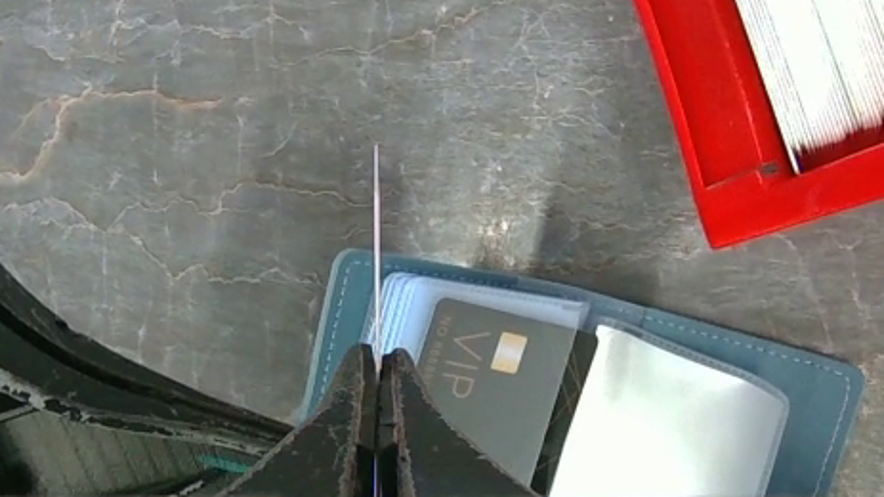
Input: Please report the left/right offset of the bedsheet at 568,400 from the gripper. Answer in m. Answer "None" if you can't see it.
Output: None
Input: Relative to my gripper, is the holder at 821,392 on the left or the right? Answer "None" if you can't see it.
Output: My answer: right.
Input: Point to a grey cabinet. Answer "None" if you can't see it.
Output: None
